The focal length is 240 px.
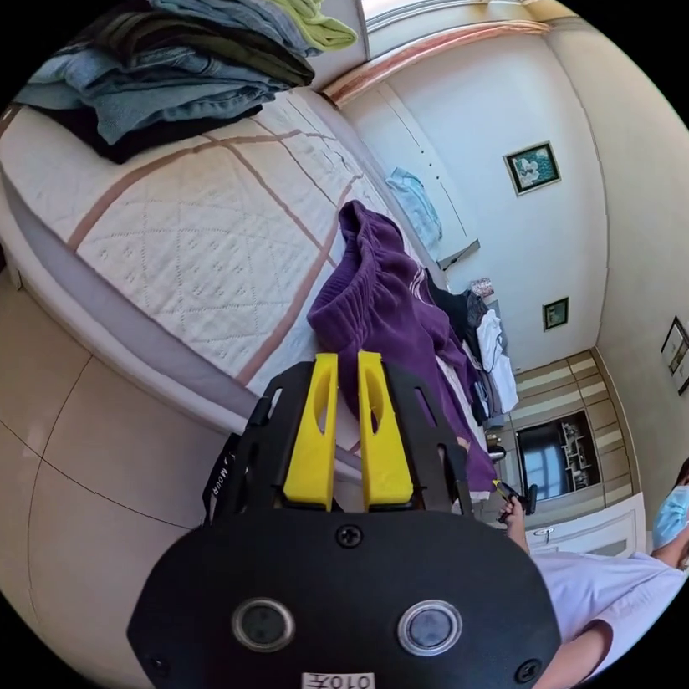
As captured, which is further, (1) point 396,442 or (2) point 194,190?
(2) point 194,190

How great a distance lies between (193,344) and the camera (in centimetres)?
17.6

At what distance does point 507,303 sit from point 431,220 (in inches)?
72.20

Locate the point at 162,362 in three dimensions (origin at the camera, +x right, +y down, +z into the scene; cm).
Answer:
(-16.7, 1.5, 17.7)

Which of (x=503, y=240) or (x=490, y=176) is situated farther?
(x=503, y=240)

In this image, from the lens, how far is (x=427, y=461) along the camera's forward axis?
0.07 m

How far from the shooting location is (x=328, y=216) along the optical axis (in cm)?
36.3

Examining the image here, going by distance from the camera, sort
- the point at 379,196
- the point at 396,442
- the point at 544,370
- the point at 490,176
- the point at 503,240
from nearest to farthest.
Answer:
the point at 396,442 → the point at 379,196 → the point at 490,176 → the point at 503,240 → the point at 544,370

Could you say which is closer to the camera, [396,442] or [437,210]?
[396,442]

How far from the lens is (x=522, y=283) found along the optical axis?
2.55 m

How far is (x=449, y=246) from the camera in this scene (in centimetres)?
238.0

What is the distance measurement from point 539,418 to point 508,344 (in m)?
1.49

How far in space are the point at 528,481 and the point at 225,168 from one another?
15.889 feet

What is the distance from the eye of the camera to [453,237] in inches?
90.88

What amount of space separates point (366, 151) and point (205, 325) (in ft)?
6.43

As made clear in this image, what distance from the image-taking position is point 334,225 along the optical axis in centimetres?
37.0

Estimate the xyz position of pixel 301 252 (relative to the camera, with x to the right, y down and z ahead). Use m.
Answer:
(-0.049, -0.106, 0.256)

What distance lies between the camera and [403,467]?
0.07 metres

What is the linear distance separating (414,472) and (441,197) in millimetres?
2659

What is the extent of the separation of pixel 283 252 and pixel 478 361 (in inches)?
44.49

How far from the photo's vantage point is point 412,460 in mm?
69

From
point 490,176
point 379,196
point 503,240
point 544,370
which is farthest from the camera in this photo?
point 544,370

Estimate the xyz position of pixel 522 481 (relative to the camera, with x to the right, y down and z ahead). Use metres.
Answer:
(3.013, 2.235, 2.861)
